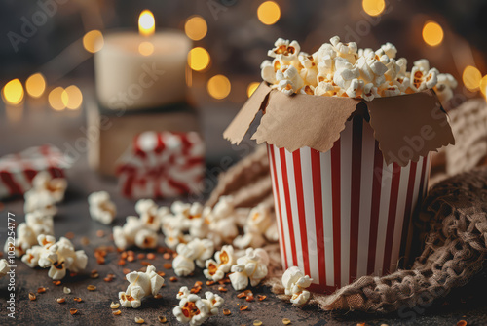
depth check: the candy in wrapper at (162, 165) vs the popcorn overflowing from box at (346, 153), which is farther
the candy in wrapper
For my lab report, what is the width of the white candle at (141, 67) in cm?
7.3 centimetres
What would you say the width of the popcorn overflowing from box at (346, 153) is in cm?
14.5 centimetres
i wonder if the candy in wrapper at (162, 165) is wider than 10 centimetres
no
